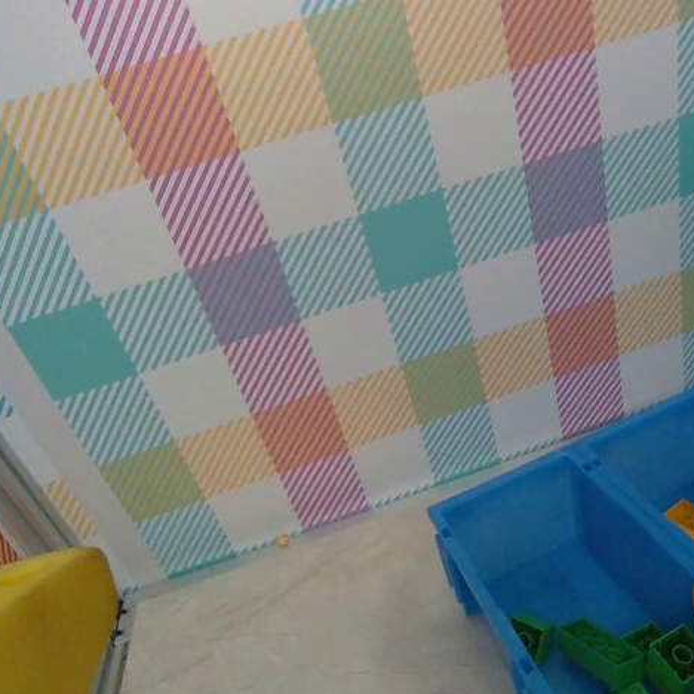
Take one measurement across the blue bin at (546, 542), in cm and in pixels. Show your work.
True size ≈ 15.5 cm
Opposite edges: (488, 624), (659, 524)
Size in the image = √((659 − 488)² + (624 − 524)²) = 198 px
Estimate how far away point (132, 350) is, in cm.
57.5
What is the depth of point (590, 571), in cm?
55.4
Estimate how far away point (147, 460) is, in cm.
63.1
